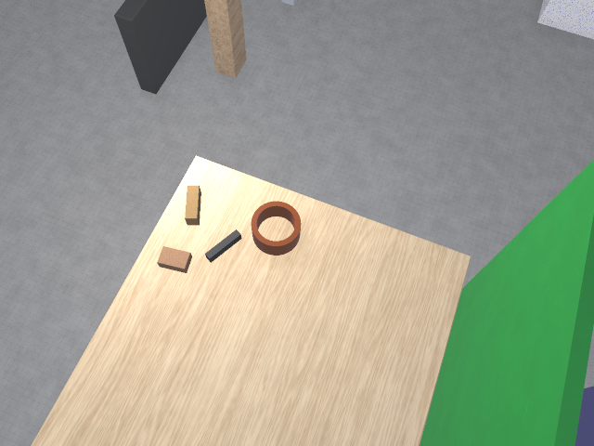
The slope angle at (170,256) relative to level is 0°.
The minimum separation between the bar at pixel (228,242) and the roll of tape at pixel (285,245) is 2.2 cm.
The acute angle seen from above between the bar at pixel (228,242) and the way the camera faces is 45°.
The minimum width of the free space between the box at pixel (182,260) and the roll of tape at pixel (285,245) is 12.6 cm.
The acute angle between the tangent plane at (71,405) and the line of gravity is 90°.
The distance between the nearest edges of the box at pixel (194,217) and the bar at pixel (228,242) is 6.5 cm.
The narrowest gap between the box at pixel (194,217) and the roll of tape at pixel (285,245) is 11.0 cm.
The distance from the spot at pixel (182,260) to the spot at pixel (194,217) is 9.0 cm.
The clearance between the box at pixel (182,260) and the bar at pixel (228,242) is 2.8 cm.
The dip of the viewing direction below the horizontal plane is 65°.
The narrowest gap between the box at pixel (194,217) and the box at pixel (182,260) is 6.3 cm.
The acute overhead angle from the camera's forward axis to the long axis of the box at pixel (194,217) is 5°.
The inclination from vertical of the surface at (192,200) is 89°.
